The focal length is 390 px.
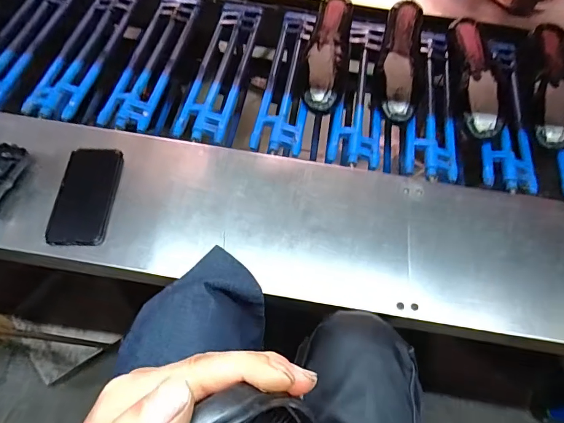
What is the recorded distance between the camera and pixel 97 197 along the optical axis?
1.957 ft

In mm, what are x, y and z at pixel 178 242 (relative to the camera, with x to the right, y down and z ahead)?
(-150, 45, 568)

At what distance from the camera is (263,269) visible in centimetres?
54.8

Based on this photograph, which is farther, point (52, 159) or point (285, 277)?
point (52, 159)

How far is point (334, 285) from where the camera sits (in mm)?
550

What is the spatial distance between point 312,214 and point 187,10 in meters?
0.620

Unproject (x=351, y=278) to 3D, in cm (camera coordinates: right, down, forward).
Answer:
(10.0, 9.6, 55.4)

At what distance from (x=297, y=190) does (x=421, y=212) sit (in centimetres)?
20.0

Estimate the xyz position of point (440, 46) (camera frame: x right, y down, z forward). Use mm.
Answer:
(357, -371, 855)

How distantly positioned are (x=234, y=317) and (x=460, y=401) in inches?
36.03

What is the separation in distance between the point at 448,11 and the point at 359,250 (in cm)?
79.2

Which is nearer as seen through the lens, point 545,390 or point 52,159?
point 52,159

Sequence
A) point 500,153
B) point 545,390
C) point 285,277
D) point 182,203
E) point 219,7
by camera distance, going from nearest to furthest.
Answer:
1. point 285,277
2. point 182,203
3. point 500,153
4. point 219,7
5. point 545,390

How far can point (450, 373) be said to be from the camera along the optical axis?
115.2 cm

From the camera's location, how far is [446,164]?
702 mm

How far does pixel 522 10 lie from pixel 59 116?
103.4cm

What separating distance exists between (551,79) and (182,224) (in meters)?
0.733

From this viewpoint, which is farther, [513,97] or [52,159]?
[513,97]

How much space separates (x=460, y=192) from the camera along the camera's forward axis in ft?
2.066

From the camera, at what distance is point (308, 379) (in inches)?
8.27

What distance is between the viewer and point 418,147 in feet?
2.417

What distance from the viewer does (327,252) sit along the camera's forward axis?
567 mm

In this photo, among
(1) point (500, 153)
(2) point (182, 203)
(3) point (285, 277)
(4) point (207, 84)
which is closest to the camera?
(3) point (285, 277)
